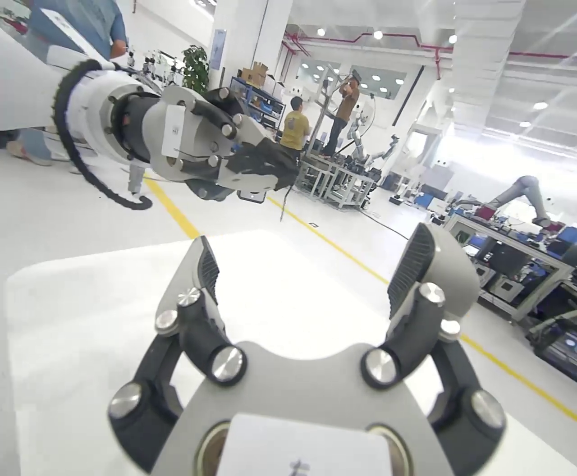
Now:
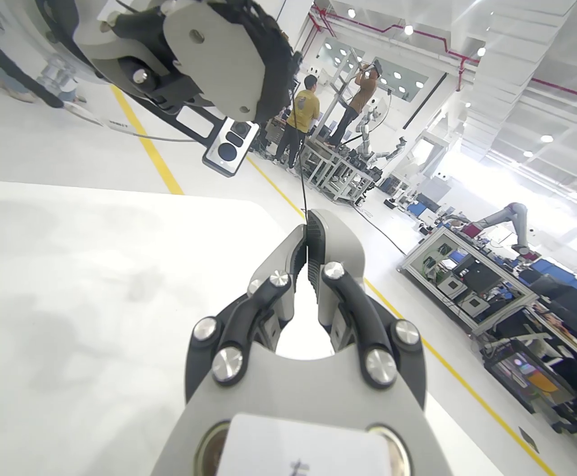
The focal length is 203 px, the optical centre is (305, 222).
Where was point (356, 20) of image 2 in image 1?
[327, 37]
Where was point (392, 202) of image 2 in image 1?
[397, 198]
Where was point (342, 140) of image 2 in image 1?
[336, 149]
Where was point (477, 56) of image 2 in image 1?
[449, 43]
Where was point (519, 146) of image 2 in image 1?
[514, 119]
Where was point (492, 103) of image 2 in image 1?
[475, 84]
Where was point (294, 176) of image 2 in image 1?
[296, 192]
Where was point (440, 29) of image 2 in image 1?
[408, 28]
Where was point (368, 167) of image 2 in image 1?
[367, 169]
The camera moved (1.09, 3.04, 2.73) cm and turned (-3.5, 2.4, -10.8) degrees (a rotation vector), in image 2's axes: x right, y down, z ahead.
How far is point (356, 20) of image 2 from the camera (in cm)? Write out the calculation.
In image 1: (327, 37)
Lens distortion: small
Without the rotation = (327, 37) rotated by (3.5, -2.4, 10.8) degrees = (357, 22)
Parallax in y = 22 - 20 = 2 px, too small to triangulate
Estimated depth ≈ 567.4 cm
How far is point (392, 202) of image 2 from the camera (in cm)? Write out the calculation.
In image 1: (397, 198)
Lens distortion: small
Without the rotation = (397, 198) rotated by (3.5, -2.4, 10.8) degrees = (391, 203)
Parallax in x = 391 - 392 = -1 px, too small to triangulate
Estimated depth ≈ 657.6 cm
